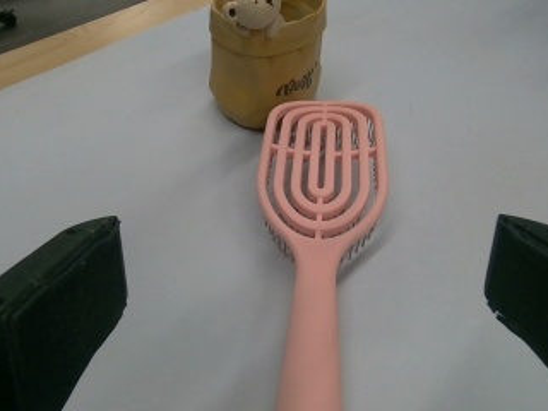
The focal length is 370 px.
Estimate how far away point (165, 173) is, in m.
0.257
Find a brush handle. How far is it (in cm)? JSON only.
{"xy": [309, 391], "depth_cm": 14.7}
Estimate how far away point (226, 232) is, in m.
0.228
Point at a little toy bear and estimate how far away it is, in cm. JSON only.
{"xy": [259, 19], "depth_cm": 21.0}
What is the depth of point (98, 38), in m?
0.380
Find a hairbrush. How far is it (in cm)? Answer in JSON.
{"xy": [322, 172], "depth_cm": 21.8}
